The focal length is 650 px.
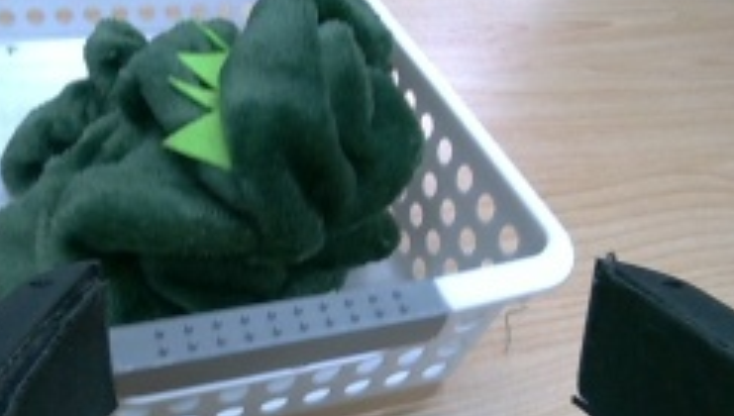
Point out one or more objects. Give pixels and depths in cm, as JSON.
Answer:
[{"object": "white perforated basket", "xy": [479, 185], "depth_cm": 21.3}]

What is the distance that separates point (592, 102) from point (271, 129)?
0.918ft

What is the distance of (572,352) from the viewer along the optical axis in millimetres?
258

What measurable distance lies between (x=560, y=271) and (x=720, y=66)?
359 millimetres

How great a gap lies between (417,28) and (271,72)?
0.262 metres

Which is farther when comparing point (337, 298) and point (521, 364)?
point (521, 364)

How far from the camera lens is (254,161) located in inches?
6.50

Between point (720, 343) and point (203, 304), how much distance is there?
0.141 meters

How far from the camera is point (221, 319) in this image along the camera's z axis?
139 mm

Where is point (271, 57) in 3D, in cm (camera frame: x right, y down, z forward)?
(-2.7, -4.1, 17.9)

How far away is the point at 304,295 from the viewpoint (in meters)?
0.215

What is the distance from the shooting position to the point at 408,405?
0.223 m

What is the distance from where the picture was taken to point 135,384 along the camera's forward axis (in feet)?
0.435

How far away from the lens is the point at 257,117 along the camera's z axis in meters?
0.167

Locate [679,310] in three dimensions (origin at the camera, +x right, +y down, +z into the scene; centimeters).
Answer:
(3.8, 1.3, 8.5)

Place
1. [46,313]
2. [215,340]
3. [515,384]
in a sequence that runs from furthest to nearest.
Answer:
[515,384], [215,340], [46,313]

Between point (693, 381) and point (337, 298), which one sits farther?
point (337, 298)

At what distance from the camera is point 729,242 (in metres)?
0.331
